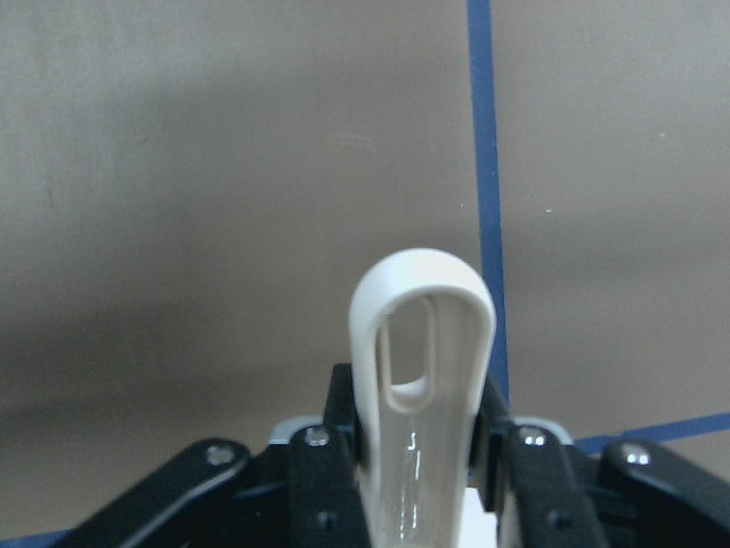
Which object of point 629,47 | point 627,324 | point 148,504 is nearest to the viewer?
point 148,504

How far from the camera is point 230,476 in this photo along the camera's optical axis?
0.10 meters

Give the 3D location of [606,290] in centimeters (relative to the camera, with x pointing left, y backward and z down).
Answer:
(-10.8, -24.2, 0.8)

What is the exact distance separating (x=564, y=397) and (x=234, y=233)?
16.8cm

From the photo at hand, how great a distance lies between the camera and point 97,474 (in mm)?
228

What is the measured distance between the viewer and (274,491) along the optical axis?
0.342 feet

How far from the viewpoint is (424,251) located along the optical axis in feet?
0.43

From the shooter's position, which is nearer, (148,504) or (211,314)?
(148,504)

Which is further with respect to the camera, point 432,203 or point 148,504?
point 432,203

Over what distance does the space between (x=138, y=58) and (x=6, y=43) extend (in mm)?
48

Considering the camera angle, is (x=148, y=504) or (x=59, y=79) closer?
(x=148, y=504)

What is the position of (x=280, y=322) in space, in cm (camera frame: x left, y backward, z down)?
(3.9, -22.7, 2.2)

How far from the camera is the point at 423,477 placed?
15.6cm

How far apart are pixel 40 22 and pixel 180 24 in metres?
0.05

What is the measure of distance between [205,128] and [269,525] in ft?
0.52

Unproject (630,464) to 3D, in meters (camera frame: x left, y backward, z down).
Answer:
(-0.050, -0.101, 0.037)

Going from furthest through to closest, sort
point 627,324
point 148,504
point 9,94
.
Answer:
1. point 627,324
2. point 9,94
3. point 148,504

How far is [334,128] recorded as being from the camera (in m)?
0.22

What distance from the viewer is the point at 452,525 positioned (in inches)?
6.26

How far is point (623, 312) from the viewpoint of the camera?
0.804 feet

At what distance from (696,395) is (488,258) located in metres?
0.13

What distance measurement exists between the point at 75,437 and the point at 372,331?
0.556 feet

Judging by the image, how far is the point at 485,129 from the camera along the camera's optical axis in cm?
22.4
